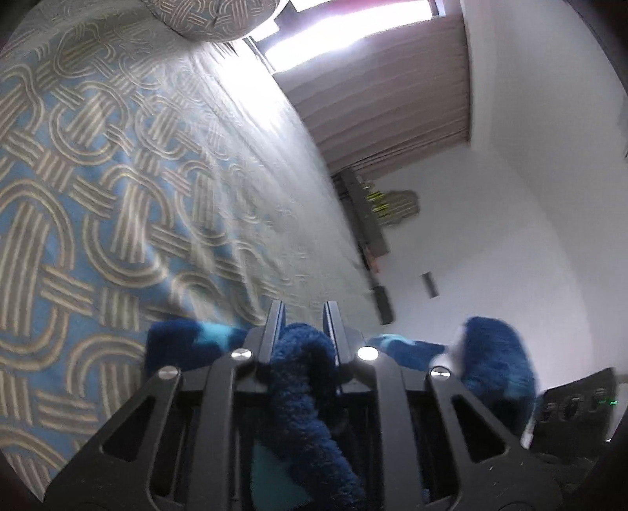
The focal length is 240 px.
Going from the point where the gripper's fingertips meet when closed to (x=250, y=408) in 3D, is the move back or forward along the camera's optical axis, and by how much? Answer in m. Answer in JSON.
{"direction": "back", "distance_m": 0.064}

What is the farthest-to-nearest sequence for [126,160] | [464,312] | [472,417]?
[464,312]
[126,160]
[472,417]

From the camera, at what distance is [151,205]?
12.8 centimetres

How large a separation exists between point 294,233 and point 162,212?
0.23 m

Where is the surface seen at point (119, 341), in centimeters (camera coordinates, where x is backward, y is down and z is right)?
(-8.3, 4.1, -8.7)

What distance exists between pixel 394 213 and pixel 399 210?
61 mm

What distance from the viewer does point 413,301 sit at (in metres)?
2.08

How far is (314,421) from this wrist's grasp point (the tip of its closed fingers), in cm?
6.7

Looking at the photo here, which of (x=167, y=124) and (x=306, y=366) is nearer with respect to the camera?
(x=306, y=366)

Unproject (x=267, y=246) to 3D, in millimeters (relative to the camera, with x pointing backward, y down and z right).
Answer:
(-258, -9, -41)

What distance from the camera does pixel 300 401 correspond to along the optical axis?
0.07 meters

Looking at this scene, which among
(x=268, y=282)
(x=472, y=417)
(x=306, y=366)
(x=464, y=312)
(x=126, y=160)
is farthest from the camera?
(x=464, y=312)

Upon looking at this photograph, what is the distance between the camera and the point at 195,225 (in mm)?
164

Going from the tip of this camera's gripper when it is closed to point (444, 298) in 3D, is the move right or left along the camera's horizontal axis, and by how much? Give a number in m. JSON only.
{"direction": "right", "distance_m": 1.294}

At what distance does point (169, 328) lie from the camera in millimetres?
99

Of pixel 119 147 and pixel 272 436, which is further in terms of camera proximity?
pixel 119 147

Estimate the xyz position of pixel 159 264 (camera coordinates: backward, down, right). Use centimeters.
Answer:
(-12.2, 0.6, -8.5)

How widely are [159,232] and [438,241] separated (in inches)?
99.75

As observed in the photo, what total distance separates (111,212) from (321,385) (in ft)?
0.44

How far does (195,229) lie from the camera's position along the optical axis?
16.2cm

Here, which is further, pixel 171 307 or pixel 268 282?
pixel 268 282

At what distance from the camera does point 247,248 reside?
22.0 centimetres

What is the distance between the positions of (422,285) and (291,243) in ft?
7.00

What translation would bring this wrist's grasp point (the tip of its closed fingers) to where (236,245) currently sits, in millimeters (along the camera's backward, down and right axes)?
(-75, -43, -60)

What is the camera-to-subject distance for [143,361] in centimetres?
9.1

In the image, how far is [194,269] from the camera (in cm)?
15.0

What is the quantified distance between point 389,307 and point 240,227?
2169mm
